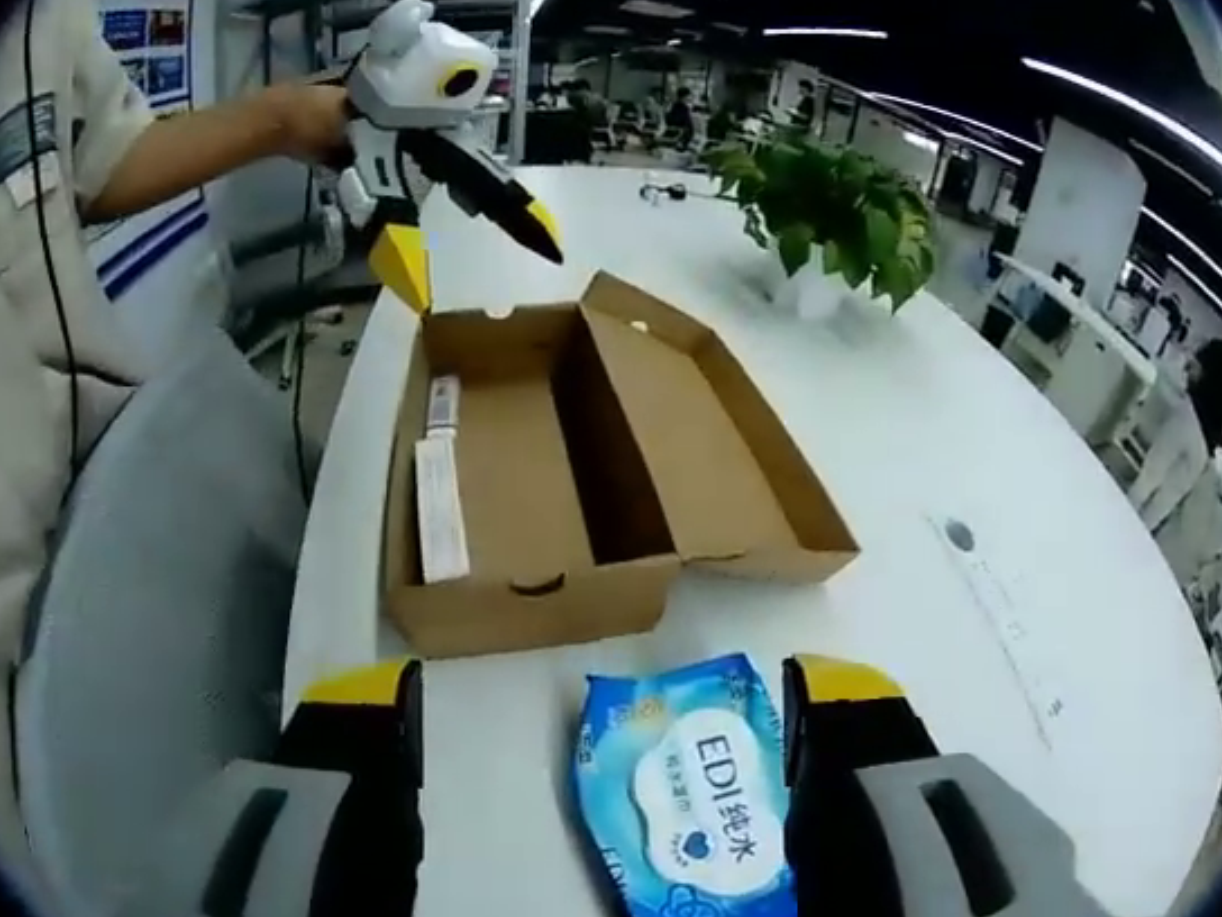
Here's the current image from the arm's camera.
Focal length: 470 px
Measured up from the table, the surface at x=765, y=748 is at 36 mm.
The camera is 291 mm above the table.
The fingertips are 163 mm off the table.
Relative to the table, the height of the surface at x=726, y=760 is 37 mm.
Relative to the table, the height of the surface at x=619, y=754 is 36 mm.
